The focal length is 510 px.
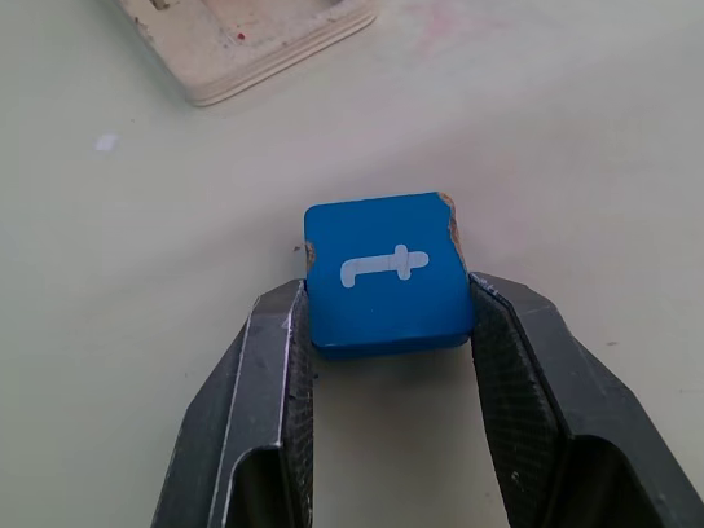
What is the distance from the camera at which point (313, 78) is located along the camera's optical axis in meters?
0.135

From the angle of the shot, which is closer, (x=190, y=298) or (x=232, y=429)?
(x=232, y=429)

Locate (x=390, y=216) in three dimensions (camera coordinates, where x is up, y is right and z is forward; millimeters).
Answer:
(10, 8, 104)

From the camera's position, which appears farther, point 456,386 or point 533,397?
point 456,386

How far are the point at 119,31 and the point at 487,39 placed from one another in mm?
103

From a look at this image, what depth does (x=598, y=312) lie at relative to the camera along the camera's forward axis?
10.6cm

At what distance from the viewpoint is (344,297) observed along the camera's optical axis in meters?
0.097

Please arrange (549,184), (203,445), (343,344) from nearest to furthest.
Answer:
(203,445) → (343,344) → (549,184)

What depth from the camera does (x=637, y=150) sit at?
0.121m

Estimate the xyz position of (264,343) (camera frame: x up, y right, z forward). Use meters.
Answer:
(-0.011, -0.012, 0.073)

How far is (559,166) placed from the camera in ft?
0.397

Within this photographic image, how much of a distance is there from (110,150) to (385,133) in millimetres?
70

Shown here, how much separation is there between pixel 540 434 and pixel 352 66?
107mm

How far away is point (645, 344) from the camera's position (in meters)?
0.102

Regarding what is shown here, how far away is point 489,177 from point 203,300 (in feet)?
0.234

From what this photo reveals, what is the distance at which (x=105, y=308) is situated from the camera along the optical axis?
0.110m

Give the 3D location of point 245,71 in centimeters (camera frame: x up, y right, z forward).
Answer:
(5.1, -2.9, 13.5)

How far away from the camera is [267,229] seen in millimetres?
118

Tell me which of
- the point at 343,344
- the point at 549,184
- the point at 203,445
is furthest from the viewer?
the point at 549,184

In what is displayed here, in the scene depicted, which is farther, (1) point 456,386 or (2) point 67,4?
(2) point 67,4

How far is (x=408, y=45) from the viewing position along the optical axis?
13.9cm
